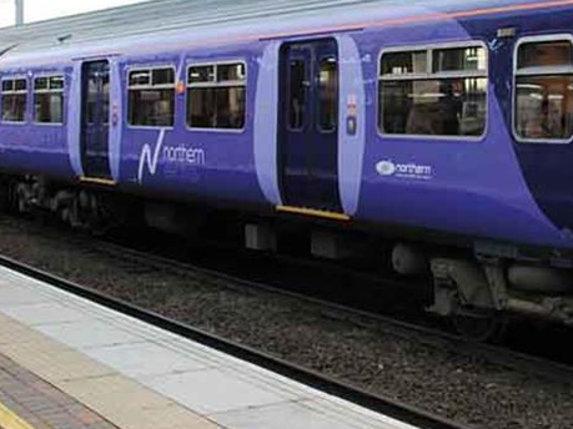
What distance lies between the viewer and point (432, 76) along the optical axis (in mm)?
8127

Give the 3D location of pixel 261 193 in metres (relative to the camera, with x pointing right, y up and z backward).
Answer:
(-0.25, 0.22, -10.53)

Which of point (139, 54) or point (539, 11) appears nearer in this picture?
point (539, 11)

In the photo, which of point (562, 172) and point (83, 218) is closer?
point (562, 172)

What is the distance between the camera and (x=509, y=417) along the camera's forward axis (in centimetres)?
666

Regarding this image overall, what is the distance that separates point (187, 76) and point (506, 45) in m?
5.20

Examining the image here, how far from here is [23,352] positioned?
747 centimetres

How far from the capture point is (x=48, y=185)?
1645 centimetres

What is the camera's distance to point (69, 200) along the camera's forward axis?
15607 mm

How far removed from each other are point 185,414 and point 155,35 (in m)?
7.68

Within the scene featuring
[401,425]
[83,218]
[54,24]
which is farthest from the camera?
[54,24]

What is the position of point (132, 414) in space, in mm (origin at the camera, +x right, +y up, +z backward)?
(-879, -1154, -5900)

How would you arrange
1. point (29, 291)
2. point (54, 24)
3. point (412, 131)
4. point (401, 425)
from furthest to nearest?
point (54, 24)
point (29, 291)
point (412, 131)
point (401, 425)

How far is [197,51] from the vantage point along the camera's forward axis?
1156cm

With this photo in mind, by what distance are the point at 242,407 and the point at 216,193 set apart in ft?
17.7

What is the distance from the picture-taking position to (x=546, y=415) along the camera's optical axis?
6656 mm

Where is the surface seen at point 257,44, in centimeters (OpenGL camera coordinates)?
(-29, 177, -1047)

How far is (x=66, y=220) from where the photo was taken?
15.8 metres

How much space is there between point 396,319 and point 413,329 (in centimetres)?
63

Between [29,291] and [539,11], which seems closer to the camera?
[539,11]

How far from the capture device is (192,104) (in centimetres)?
1166

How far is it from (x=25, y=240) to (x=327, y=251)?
7019mm

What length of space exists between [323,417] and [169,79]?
7071 millimetres
